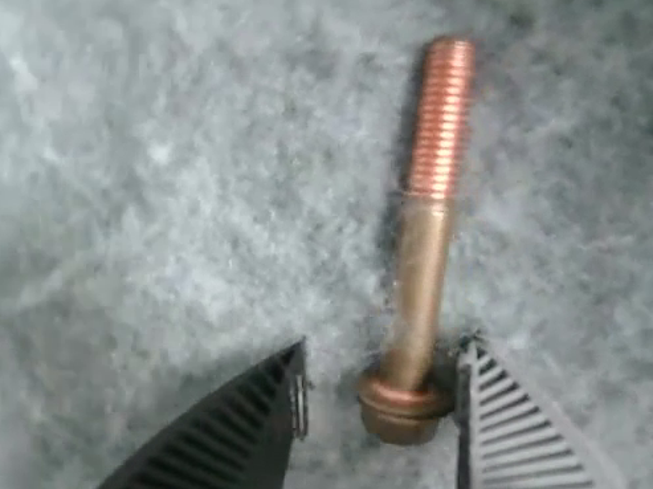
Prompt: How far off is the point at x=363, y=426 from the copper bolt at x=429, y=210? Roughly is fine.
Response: Approx. 2 inches.

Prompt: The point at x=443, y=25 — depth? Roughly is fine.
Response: Approx. 4 inches.

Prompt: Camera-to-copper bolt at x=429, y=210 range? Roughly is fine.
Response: Approx. 4 inches.

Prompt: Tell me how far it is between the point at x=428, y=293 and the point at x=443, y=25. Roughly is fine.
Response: Approx. 2 inches.

